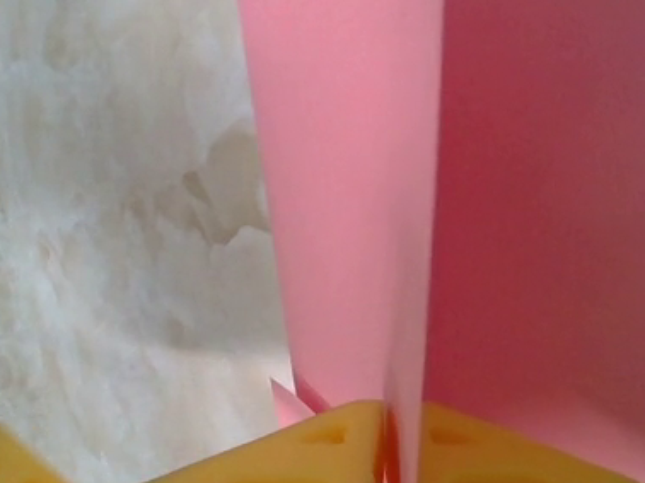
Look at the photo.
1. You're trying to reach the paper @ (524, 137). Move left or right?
Right
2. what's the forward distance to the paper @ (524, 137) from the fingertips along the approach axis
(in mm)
26 mm
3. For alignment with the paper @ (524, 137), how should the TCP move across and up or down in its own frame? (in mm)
20 mm to the right; 33 mm up
